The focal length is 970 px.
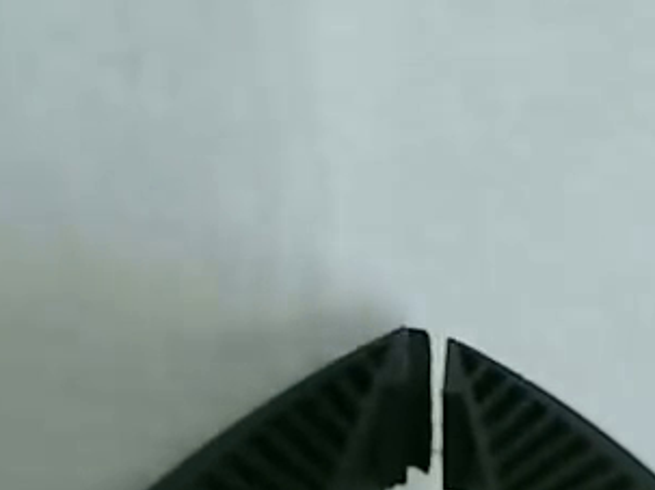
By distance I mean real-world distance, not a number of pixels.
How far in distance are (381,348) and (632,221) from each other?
4.3 cm

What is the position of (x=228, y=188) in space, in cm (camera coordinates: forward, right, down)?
(13.0, -1.3, -0.7)

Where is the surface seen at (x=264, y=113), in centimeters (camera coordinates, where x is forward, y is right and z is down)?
(13.0, -0.8, -1.7)

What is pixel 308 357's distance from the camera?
132 millimetres

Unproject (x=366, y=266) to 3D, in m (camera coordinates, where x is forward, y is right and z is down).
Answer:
(0.133, 0.005, 0.003)

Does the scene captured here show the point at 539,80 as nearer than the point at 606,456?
No

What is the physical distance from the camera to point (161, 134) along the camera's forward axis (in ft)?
0.420

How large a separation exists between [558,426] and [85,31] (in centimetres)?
7.5

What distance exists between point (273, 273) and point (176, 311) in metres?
0.013

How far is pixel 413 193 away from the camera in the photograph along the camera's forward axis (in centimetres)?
13.4

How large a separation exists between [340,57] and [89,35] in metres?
0.031

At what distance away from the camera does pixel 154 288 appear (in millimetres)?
129

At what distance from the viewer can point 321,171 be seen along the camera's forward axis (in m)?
0.132

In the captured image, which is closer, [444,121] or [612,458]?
[612,458]

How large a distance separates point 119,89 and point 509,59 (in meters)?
0.052

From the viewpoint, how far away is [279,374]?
13.2 cm

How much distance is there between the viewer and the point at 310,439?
11.0 centimetres

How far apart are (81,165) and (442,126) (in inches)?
1.85

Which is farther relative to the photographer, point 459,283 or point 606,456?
point 459,283

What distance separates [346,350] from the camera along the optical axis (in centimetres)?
13.4

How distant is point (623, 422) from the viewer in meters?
0.141
